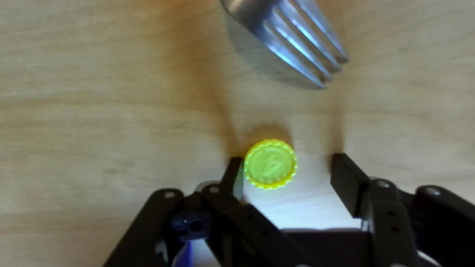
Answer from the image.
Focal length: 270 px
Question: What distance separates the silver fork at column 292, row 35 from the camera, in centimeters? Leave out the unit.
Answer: 12.4

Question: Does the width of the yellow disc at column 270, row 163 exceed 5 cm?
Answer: nope

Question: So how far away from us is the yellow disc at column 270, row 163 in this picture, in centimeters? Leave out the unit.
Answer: 15.8

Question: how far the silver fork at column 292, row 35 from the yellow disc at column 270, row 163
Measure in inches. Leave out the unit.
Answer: 2.8

